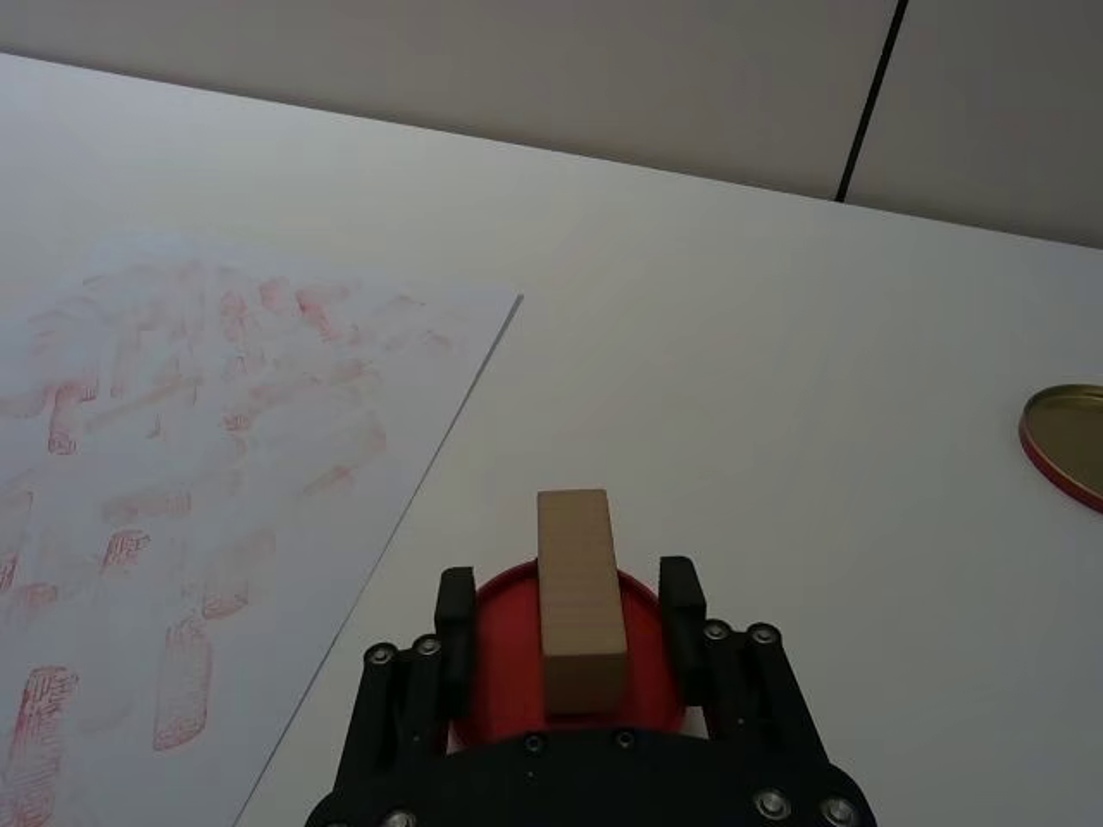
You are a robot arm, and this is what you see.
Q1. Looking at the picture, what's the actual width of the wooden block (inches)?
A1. 0.7 in

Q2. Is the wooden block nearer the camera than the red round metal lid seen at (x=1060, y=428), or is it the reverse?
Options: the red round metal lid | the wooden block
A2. the wooden block

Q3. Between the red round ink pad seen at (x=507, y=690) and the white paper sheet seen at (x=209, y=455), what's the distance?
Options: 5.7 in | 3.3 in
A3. 5.7 in

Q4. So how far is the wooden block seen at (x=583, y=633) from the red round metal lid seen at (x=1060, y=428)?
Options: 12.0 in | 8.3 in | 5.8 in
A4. 8.3 in

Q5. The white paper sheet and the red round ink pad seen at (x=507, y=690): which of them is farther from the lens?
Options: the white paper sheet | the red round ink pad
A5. the white paper sheet

